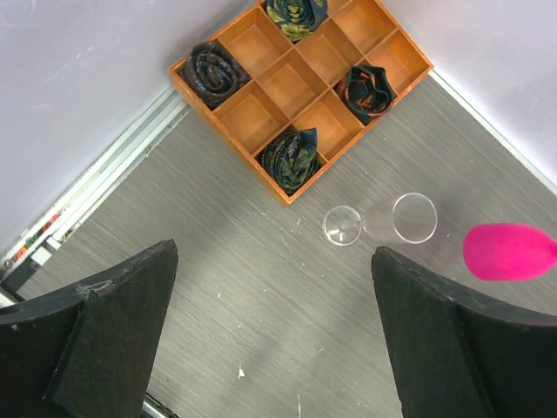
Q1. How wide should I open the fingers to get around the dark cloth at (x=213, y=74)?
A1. ~7.8 centimetres

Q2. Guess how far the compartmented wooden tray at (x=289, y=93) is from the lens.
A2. ~56.2 centimetres

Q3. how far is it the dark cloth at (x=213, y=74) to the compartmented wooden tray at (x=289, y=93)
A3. ~13.4 centimetres

